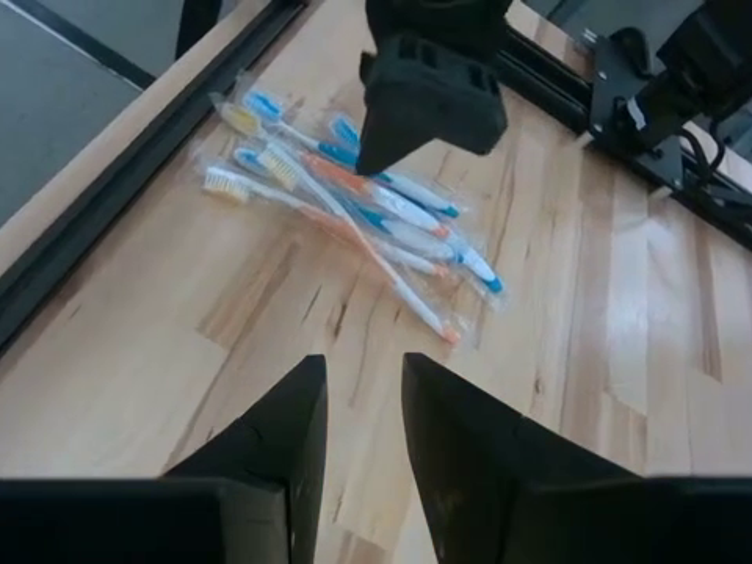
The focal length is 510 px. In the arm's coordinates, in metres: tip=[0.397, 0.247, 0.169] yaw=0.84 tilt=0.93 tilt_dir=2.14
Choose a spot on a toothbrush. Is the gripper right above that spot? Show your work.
Toothbrush: pixel (279, 162)
Spot straight below the gripper: (226, 497)
Gap right in the picture: about 0.014 m
Gap up in the picture: about 0.222 m
Picture right, in the arm's axes = (cos(yaw), sin(yaw)) = (cos(0.84), sin(0.84)) = (0.667, 0.745)
Picture up, in the arm's axes = (-sin(yaw), cos(yaw)) = (-0.745, 0.667)
Move = gap right * picture right + gap up * picture up = 0.014 * (0.667, 0.745) + 0.222 * (-0.745, 0.667) = (-0.156, 0.159) m
New position = tip + move = (0.397, 0.247) + (-0.156, 0.159) = (0.241, 0.406) m
Distance to move = sqrt((-0.156)^2 + 0.159^2) = 0.223 m
Lined up (within 0.02 m)? 0.223 >= 0.02, so no
